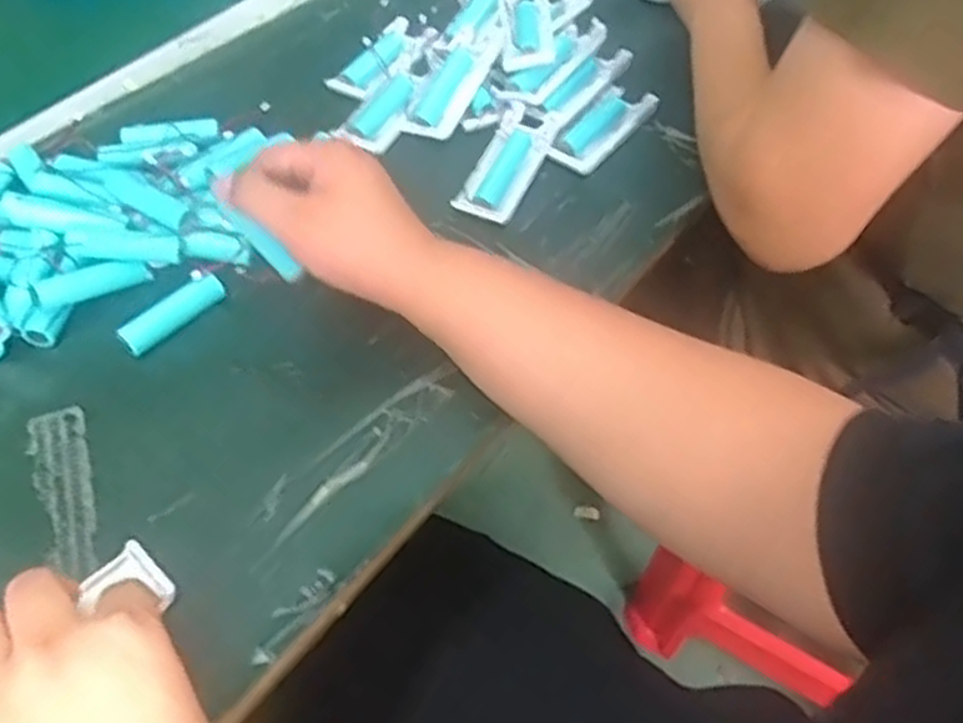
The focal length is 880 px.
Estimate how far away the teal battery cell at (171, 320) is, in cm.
54.7
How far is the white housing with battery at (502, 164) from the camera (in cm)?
63.7
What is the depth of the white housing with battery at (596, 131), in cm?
67.2
